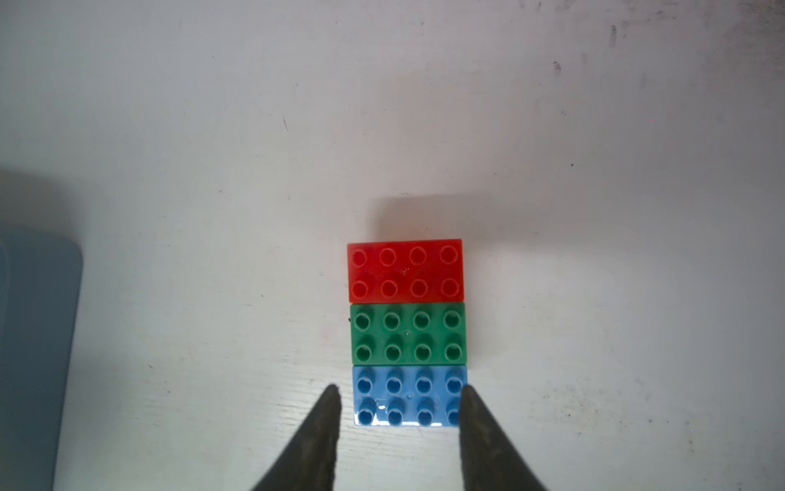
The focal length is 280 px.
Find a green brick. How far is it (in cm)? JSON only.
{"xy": [415, 331], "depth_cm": 14.8}
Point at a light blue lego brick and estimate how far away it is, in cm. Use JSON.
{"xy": [410, 394], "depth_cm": 14.7}
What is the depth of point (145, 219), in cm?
20.0
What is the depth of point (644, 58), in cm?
17.8
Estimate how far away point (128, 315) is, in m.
0.202
